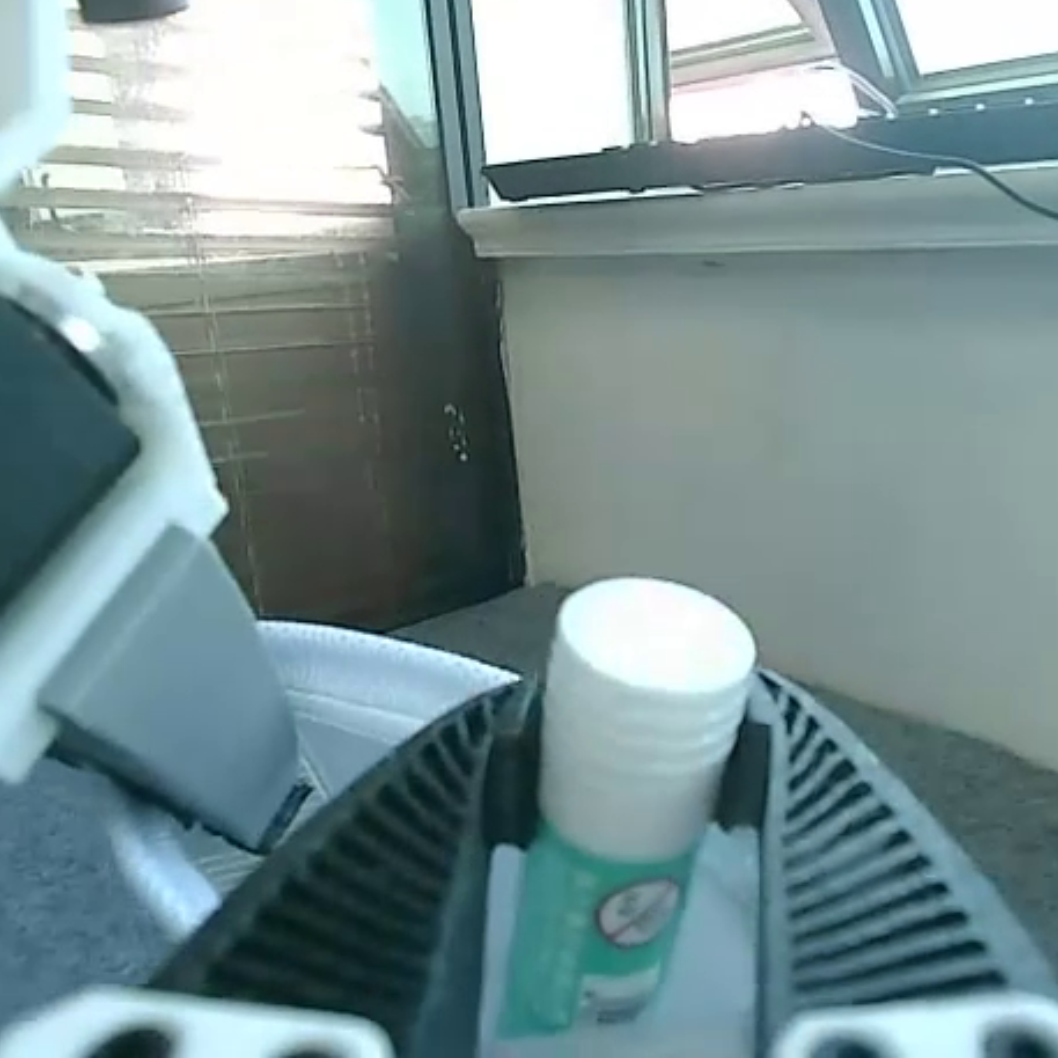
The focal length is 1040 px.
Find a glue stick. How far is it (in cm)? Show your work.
Pixel: (654, 658)
Edge pixels: (540, 801), (704, 828)
Span in the image = sqrt((704 - 540)^2 + (828 - 801)^2) = 166 px
Real span ≈ 1.9 cm
Depth = focal length * real span / span in the image = 1040 * 1.9 / 166 = 11.9 cm
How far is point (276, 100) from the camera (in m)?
0.600
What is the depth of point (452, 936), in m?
0.089
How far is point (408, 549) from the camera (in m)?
0.703
